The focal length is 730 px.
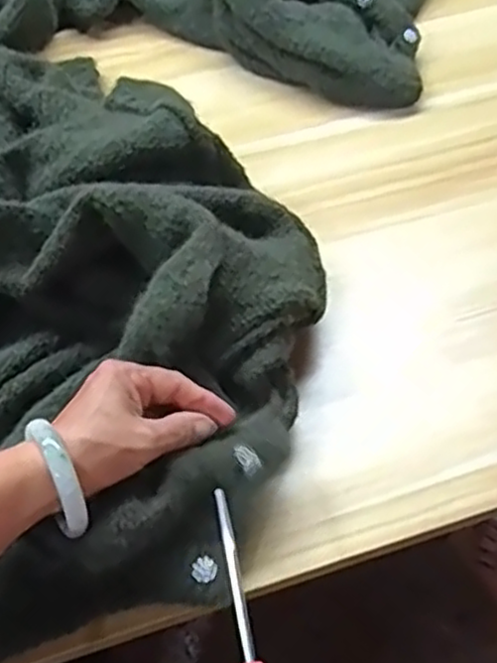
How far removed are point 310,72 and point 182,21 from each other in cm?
18.3

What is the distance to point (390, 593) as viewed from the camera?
109.1 centimetres

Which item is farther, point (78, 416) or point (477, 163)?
point (477, 163)

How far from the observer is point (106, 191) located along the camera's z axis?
498 mm

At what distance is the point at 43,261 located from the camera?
1.654ft

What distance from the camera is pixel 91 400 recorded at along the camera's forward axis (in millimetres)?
413

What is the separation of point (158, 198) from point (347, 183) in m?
0.24

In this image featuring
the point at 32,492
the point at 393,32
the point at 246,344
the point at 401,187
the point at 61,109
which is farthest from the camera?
the point at 393,32

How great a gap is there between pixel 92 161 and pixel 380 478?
0.31 m

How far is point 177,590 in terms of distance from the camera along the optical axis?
1.396ft

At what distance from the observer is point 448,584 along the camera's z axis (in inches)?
43.38

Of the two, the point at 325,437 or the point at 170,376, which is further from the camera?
the point at 325,437

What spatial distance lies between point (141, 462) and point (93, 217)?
0.18 metres

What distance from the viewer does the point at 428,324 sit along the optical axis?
0.57m

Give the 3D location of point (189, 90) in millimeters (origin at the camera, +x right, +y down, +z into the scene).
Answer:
(-60, -241, 744)

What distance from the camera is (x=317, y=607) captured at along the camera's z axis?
1105mm

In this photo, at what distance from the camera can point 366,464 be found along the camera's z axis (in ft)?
1.63

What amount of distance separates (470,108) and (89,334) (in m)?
0.46

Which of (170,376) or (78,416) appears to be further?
(170,376)

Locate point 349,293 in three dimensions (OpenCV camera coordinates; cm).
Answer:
(7.8, -2.9, 58.2)

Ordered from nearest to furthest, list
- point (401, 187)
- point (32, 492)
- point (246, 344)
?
point (32, 492) < point (246, 344) < point (401, 187)

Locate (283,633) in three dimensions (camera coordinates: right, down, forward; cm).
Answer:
(5.2, 45.9, 109.6)

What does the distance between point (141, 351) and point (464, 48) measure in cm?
54.9
